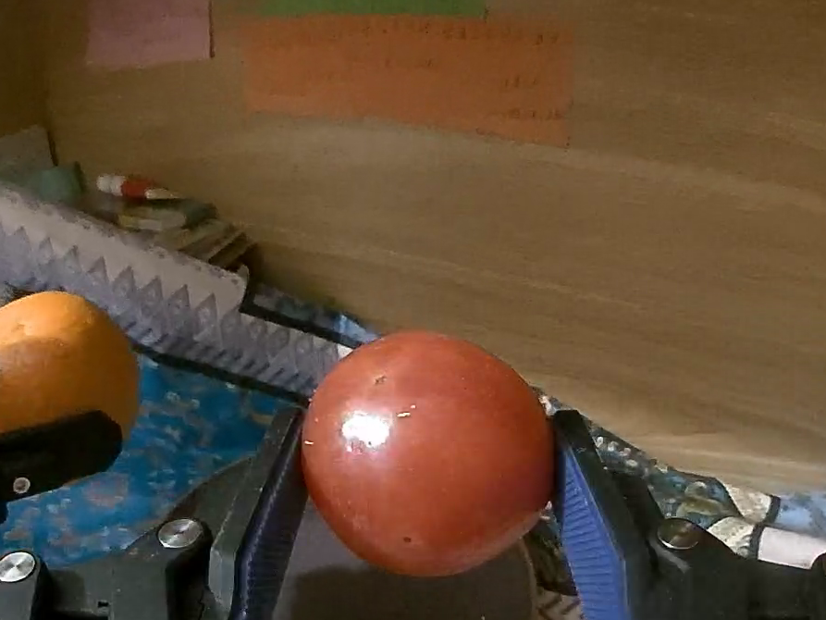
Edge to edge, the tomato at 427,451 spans 4.4 centimetres.
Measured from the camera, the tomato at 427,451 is 9.0 centimetres away.
